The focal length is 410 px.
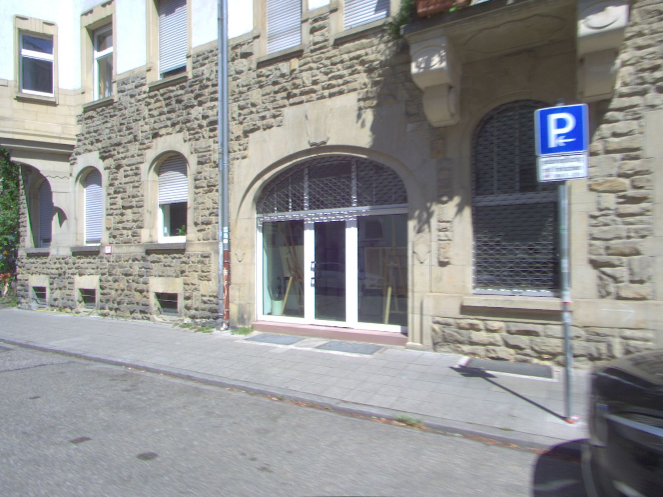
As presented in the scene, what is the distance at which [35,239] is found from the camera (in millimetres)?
12869

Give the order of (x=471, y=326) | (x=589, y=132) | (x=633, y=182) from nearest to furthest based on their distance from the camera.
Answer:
(x=589, y=132) → (x=633, y=182) → (x=471, y=326)

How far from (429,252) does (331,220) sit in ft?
7.07

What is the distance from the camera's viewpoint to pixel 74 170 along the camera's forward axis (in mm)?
11688

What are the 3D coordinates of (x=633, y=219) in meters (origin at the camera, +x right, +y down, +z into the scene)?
(3.87, -0.35, 5.06)

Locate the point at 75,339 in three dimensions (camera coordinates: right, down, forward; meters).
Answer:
(-4.95, 1.70, 8.05)

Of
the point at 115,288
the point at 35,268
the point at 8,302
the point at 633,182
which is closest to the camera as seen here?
the point at 633,182

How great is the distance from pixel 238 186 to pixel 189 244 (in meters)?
1.78

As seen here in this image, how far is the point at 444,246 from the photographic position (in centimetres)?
626

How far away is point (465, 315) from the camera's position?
19.8 feet

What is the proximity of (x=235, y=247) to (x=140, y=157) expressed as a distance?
3.83 m

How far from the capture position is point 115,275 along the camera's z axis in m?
10.6

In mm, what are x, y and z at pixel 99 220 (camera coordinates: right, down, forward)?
(-6346, -734, 11426)

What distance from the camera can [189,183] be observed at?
9.37 meters

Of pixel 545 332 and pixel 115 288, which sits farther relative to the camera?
pixel 115 288

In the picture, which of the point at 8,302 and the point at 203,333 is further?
the point at 8,302

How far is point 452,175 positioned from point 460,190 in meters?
0.26

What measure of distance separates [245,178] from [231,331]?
3.02 meters

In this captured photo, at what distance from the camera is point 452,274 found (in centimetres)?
622

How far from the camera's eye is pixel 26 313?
1147 centimetres

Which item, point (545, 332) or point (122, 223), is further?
point (122, 223)

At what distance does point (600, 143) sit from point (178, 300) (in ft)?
27.8

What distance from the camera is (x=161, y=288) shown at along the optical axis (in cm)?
960
